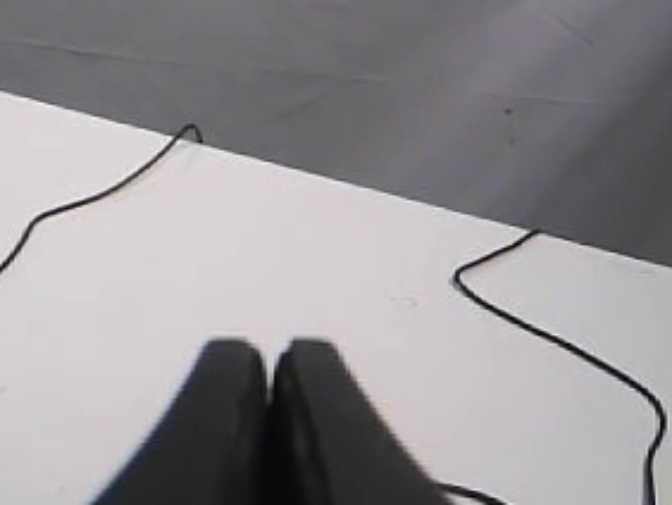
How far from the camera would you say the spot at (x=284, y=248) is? I'd say 62 cm.
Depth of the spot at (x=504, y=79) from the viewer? Its depth is about 125 cm.
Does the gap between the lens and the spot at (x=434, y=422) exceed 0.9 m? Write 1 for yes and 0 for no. 0
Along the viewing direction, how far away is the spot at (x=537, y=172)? Maybe 130 cm.
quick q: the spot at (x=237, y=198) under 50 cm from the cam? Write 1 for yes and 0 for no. 0
